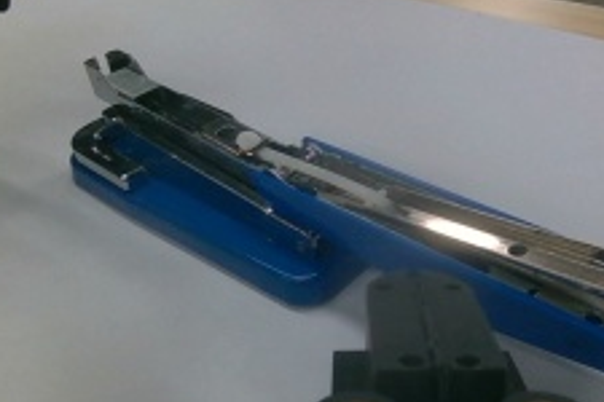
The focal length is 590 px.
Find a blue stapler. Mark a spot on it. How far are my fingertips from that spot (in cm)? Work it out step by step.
Where the fingertips would meet: pixel (407, 317), depth ~ 11.2 cm
Blue stapler: pixel (296, 215), depth ~ 17.0 cm
Forward = object depth - fingertip depth = 17.0 - 11.2 = 5.8 cm
Right of the fingertips ~ -2.8 cm
Down from the fingertips ~ -2.6 cm
Straight-line distance = sqrt(forward**2 + right**2 + down**2) = sqrt(5.8**2 + (-2.8)**2 + (-2.6)**2) = 6.9 cm
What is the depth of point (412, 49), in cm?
29.7
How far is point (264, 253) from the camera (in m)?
0.177
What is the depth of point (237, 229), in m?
0.186
